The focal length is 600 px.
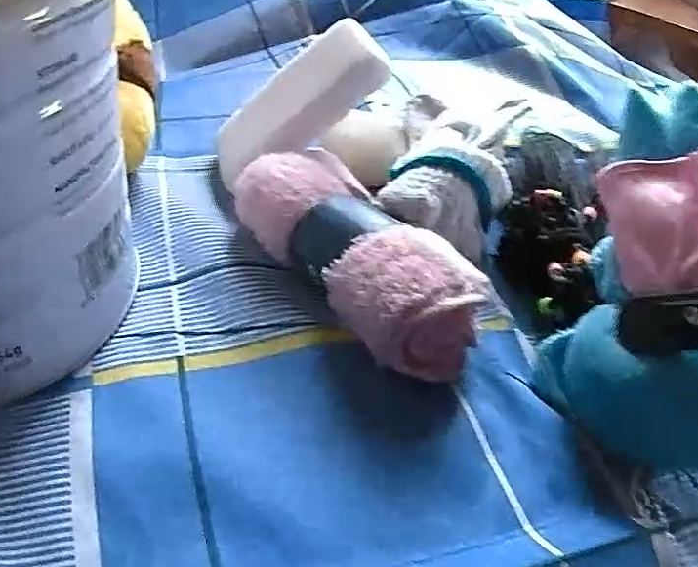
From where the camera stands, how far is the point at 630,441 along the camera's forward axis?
7.32 inches

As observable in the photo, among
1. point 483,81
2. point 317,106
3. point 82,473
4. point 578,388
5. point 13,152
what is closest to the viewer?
point 13,152

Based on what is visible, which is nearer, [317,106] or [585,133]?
[317,106]

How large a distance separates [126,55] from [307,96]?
0.312 feet

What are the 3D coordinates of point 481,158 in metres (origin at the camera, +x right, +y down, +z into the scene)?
(0.057, -0.058, 0.262)

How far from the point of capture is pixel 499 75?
1.573ft

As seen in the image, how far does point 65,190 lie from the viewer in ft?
0.56

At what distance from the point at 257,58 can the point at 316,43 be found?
0.24 m

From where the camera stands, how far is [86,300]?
0.654 ft

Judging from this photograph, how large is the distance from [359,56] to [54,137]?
148 millimetres

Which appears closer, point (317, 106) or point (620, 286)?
point (620, 286)

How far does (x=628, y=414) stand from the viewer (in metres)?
0.18

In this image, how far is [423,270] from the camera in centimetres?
20.4

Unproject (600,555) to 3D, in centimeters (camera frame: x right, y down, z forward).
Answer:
(8.0, 8.2, 16.2)

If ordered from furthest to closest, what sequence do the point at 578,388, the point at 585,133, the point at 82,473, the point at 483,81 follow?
1. the point at 483,81
2. the point at 585,133
3. the point at 578,388
4. the point at 82,473

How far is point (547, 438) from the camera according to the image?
20.0cm

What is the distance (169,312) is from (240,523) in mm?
97

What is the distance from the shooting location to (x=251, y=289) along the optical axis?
0.24m

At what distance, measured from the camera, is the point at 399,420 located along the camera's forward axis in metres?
0.20

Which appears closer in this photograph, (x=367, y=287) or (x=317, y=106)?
(x=367, y=287)

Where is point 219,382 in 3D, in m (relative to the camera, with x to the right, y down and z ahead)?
(-0.045, 0.033, 0.205)

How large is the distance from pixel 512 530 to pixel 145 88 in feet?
0.86

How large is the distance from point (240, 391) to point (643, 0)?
3.891ft
